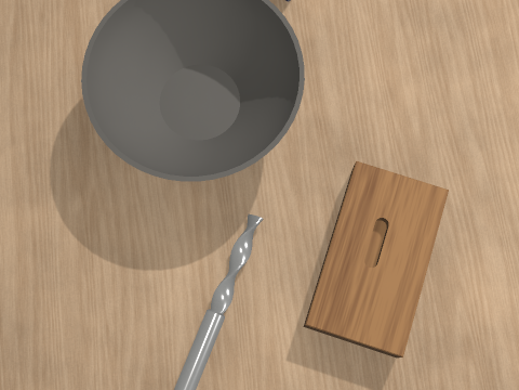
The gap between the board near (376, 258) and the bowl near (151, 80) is 40mm.
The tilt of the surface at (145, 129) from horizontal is 44°.
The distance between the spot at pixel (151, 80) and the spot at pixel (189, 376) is 154mm.
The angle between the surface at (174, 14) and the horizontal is 50°.
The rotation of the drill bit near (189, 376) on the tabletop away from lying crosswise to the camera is 68°.
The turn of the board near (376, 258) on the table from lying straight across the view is 72°.
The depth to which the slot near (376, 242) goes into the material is 6mm.
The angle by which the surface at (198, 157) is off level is 45°.
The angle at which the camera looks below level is 76°.
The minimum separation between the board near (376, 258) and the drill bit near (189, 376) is 36mm.
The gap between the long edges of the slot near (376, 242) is 7mm.
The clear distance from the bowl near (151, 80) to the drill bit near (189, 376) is 29mm.
